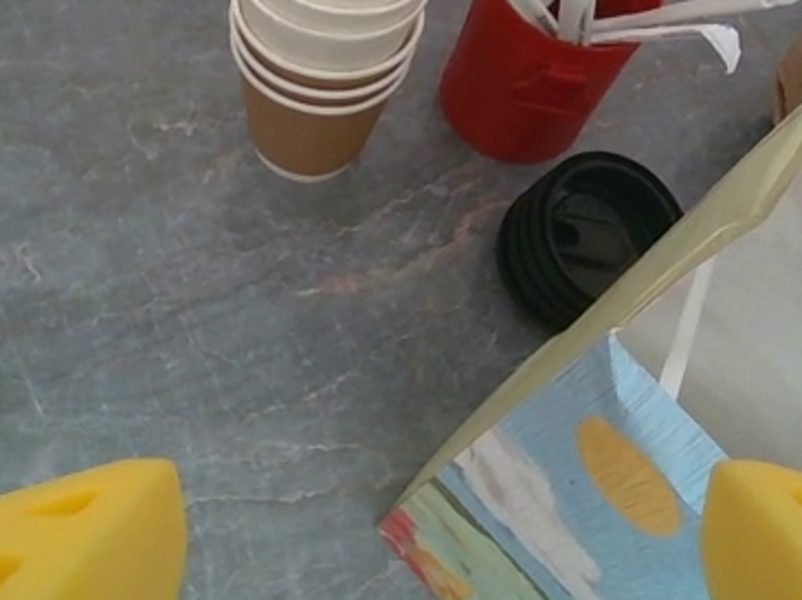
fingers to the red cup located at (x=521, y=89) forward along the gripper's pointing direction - 35.5 cm.
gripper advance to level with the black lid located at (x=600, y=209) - 34.3 cm.
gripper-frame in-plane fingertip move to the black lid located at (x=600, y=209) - Right: 8.5 cm / down: 14.4 cm.
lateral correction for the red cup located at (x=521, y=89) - Right.
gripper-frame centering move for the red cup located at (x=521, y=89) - Right: 4.0 cm / down: 8.1 cm.
